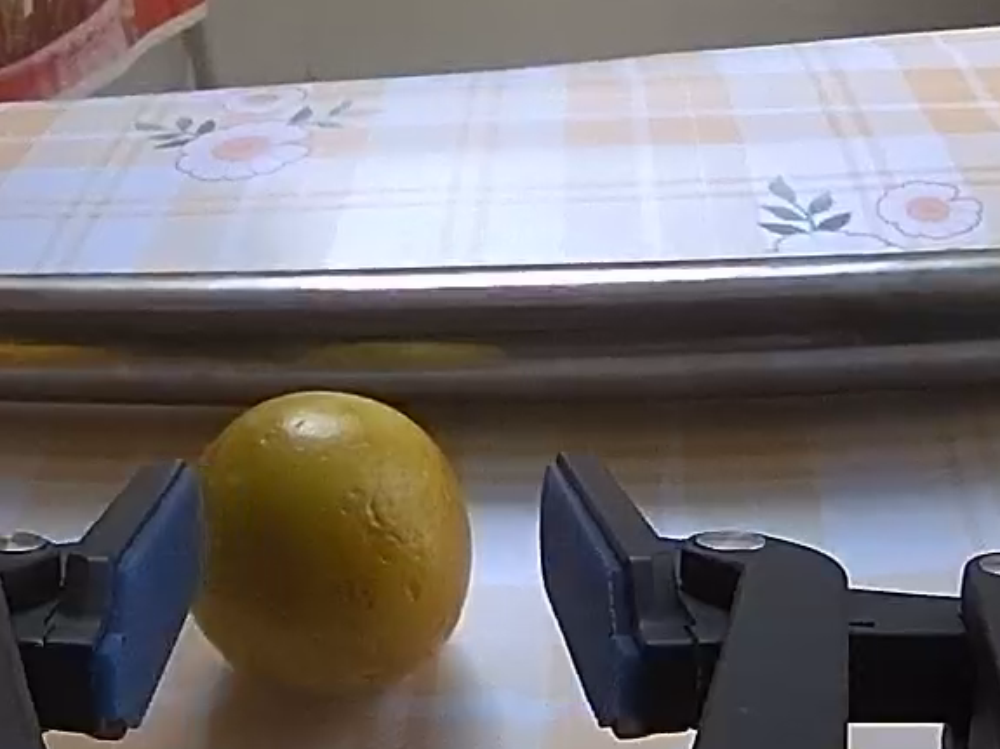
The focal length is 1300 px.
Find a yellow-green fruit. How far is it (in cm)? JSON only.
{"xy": [336, 537], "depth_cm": 18.2}
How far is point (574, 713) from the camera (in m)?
0.19
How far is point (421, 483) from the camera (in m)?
0.19
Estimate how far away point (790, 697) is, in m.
0.07
